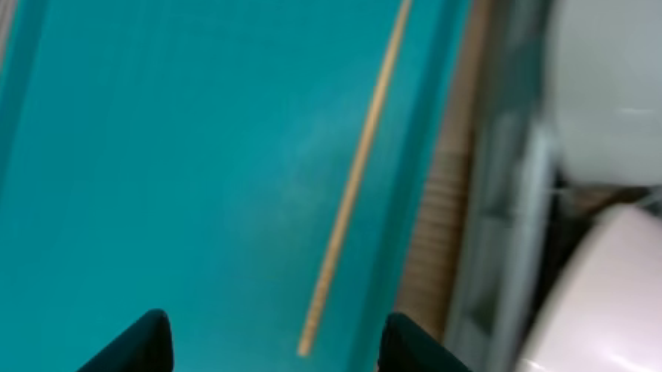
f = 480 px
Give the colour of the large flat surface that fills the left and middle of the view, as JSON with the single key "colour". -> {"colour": "teal"}
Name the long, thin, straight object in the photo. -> It is a thin stick that looks like a wooden chopstick.
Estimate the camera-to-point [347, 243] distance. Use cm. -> About 31.3 cm
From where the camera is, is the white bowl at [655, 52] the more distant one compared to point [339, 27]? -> No
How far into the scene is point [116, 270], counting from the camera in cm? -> About 32.5 cm
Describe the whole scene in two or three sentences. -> A thin, light brown stick lies on a flat teal surface, with two dark gripper fingers showing at the bottom edge. To the right are a strip of brown wood-like surface and a grey rack or container holding rounded white items. The picture is somewhat blurry.
